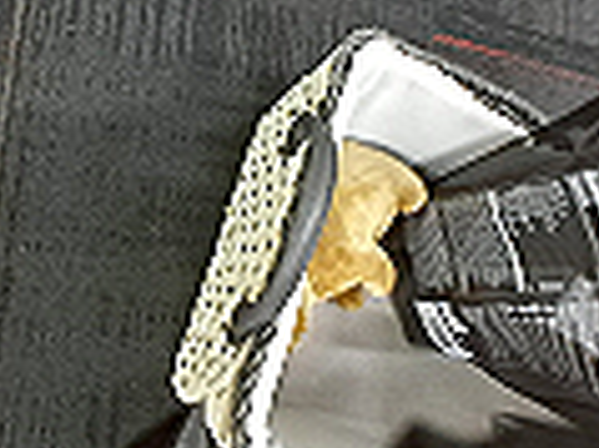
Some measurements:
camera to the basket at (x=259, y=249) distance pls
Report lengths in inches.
12.2 in

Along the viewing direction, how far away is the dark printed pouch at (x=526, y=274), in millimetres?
334 mm

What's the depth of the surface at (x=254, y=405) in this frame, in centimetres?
24.9 cm

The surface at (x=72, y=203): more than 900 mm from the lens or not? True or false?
false

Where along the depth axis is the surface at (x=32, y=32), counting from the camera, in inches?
14.7 in

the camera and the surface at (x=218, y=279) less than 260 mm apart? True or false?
false

